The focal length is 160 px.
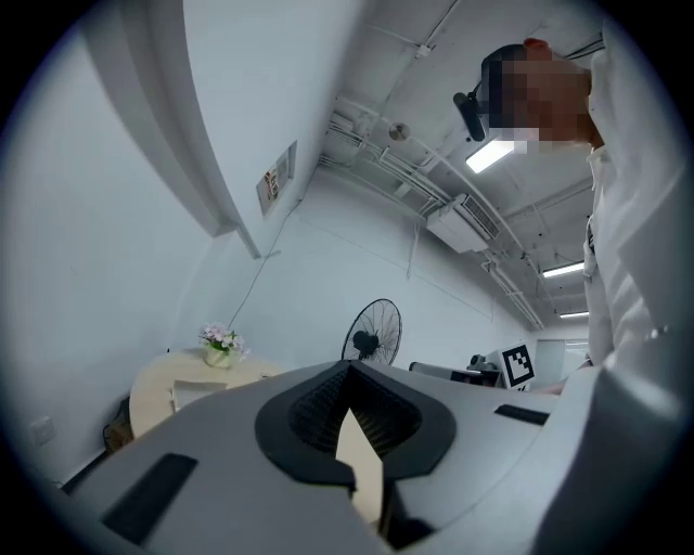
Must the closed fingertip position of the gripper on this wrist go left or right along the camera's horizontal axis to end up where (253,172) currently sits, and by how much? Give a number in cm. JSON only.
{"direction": "left", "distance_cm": 52.7}

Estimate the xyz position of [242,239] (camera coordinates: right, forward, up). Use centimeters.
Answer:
(-78.4, 106.4, 29.3)

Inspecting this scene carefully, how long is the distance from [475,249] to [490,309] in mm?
1621

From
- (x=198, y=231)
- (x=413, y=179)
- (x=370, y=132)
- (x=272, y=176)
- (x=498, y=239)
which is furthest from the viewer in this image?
(x=498, y=239)

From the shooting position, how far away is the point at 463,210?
1777 millimetres

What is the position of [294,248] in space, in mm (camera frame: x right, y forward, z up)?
(-600, 1739, 331)

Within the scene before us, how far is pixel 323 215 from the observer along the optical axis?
1.93 m

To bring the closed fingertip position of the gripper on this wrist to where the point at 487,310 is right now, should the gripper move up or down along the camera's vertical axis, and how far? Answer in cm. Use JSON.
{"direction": "down", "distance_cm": 61.3}

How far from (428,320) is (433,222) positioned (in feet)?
4.68

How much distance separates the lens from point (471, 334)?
2476 mm

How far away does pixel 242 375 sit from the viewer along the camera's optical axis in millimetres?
571

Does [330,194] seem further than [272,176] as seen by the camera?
Yes

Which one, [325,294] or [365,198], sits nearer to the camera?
[325,294]

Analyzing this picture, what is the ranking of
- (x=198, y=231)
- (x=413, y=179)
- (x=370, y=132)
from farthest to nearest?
(x=413, y=179) → (x=370, y=132) → (x=198, y=231)

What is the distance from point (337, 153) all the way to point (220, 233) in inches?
69.53

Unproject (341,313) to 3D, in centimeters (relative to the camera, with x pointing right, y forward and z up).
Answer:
(-8.5, 178.5, -39.3)

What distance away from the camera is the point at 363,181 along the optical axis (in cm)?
212.4

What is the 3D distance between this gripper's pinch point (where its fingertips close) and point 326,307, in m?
1.68

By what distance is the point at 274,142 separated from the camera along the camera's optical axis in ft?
2.44

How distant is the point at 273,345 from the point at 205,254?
1.08 m

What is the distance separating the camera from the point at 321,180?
1999 millimetres

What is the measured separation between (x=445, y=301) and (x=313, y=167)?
8.932 feet

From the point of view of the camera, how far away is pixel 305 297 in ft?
5.54

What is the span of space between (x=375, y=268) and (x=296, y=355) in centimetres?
136.1

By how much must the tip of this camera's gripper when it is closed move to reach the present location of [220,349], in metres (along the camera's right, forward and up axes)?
(-0.541, 0.436, -0.243)

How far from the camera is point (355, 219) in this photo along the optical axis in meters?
2.06

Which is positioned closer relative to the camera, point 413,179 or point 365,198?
point 413,179
